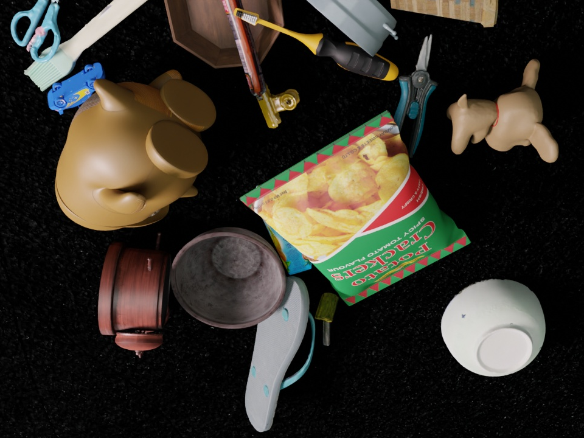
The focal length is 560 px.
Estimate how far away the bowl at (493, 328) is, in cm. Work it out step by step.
Edge pixels: (440, 327), (545, 327)
Physical size: about 15.2 cm
Size in the image = 545 - 440 = 105 px
Depth = focal length * physical size / size in the image = 560 * 15.2 / 105 = 81.1 cm
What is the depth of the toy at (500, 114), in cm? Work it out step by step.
Edge pixels: (451, 143), (557, 143)
Physical size: about 12.5 cm
Size in the image = 557 - 451 = 106 px
Depth = focal length * physical size / size in the image = 560 * 12.5 / 106 = 66.0 cm
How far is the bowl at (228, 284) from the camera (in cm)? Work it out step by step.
Edge pixels: (169, 277), (286, 277)
Physical size: about 15.5 cm
Size in the image = 286 - 169 = 117 px
Depth = focal length * physical size / size in the image = 560 * 15.5 / 117 = 74.2 cm
